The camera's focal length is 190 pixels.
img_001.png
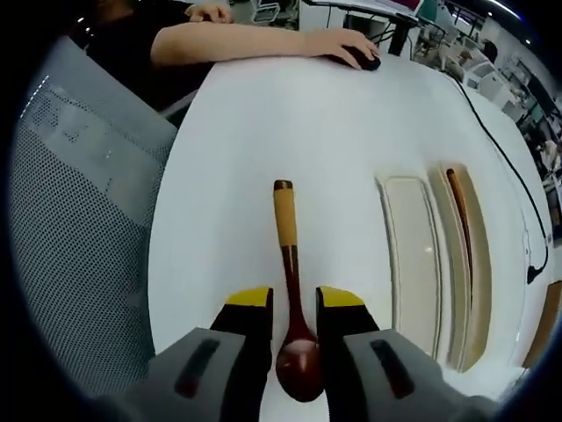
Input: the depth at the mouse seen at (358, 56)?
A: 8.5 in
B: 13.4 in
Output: A: 8.5 in
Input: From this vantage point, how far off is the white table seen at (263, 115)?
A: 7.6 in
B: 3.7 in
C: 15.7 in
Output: A: 7.6 in
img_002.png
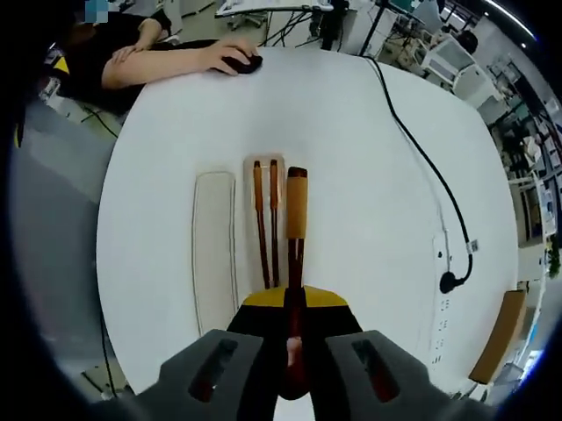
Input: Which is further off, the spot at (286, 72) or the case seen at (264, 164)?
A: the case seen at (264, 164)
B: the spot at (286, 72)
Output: B: the spot at (286, 72)
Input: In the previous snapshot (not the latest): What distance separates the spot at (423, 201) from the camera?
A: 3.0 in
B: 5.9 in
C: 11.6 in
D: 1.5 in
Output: B: 5.9 in
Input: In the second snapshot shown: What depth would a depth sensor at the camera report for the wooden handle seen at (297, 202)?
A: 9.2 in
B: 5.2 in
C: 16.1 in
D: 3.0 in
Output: B: 5.2 in
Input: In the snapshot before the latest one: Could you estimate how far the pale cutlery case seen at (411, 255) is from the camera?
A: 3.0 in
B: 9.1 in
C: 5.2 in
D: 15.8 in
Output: C: 5.2 in
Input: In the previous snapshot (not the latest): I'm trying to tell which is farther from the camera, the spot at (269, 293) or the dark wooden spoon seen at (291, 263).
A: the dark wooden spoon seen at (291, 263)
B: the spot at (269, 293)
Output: A: the dark wooden spoon seen at (291, 263)
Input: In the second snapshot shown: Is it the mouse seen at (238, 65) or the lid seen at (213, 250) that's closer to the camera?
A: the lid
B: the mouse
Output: A: the lid
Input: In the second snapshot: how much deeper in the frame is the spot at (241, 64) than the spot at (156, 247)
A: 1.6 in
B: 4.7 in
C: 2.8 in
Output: C: 2.8 in
